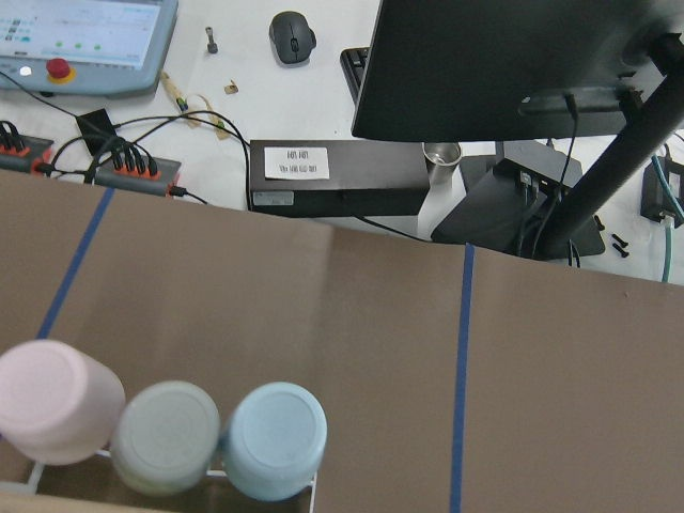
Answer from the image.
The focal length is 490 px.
Of the spot at [387, 364] and the spot at [142, 18], the camera is closer to the spot at [387, 364].
The 3D distance between the spot at [60, 50] and the spot at [134, 31] comes to 9.9 cm.
The straight-line distance between the spot at [243, 56] and the spot at [471, 449] is 58.1 cm.
From the lens, the spot at [243, 56] is about 69.7 cm away.
Of the spot at [180, 244] and the spot at [60, 50], the camera is closer to the spot at [180, 244].
Of the spot at [134, 31] and the spot at [471, 449], the camera is closer to the spot at [471, 449].
The segment joining the spot at [142, 18] and the spot at [180, 244] has a length of 41.2 cm.
